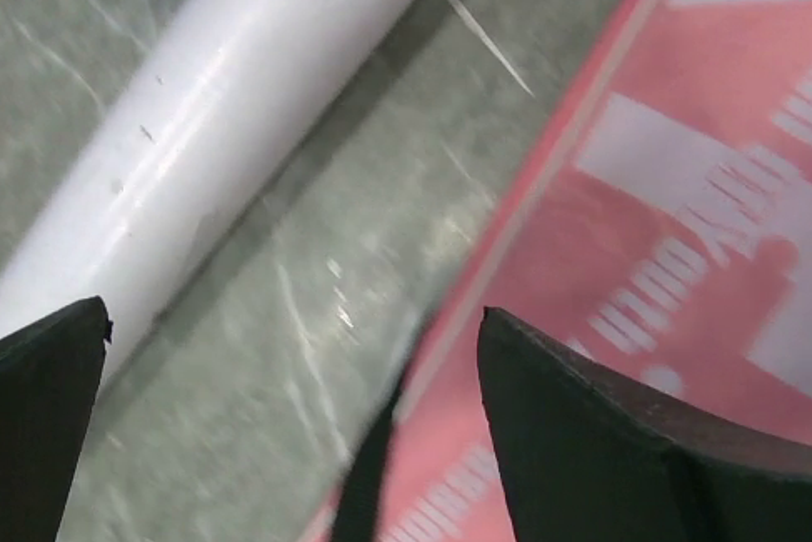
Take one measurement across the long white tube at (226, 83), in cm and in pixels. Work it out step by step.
Real size ≈ 5.9 cm
Endpoints: (165, 34), (297, 141)
Apparent size = √((297 - 165)² + (141 - 34)²) = 170 px
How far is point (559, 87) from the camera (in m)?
0.234
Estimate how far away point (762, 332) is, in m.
0.198
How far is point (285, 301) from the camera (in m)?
0.279
